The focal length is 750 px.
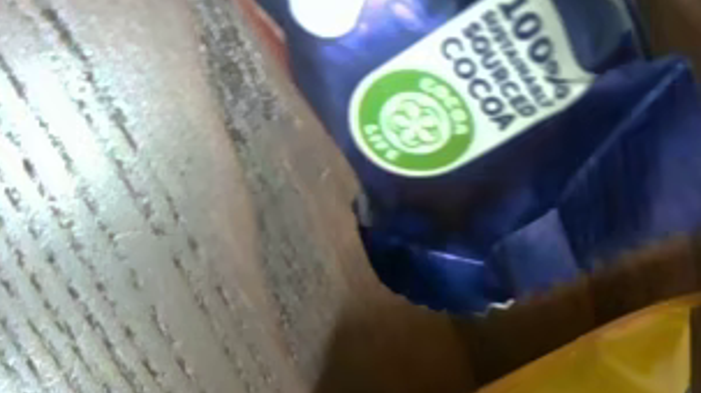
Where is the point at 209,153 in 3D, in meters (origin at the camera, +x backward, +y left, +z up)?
(-0.088, 0.015, 0.005)

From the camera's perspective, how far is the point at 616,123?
61mm

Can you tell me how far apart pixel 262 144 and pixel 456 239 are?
2.8cm

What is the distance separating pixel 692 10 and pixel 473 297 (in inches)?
1.58

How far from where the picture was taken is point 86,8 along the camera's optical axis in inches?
3.40

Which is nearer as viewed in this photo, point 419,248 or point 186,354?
point 419,248

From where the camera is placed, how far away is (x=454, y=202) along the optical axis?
0.216 ft

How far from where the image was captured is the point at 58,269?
9.3 cm

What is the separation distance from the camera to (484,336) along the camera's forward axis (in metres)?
0.09

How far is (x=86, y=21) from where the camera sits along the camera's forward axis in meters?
0.09

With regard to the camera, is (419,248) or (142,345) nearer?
(419,248)

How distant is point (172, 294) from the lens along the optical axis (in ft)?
0.30

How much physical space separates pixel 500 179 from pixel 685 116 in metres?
0.02

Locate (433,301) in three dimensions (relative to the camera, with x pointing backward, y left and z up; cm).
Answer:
(-7.2, -0.8, -1.0)

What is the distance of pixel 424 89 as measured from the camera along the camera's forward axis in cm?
5.9

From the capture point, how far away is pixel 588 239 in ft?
0.21

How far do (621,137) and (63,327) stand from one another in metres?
0.07

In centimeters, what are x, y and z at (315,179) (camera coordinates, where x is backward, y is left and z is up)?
(-8.8, 0.4, 0.2)

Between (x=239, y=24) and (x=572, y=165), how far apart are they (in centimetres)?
4.1

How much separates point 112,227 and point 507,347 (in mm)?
49

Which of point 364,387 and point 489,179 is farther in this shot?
point 364,387
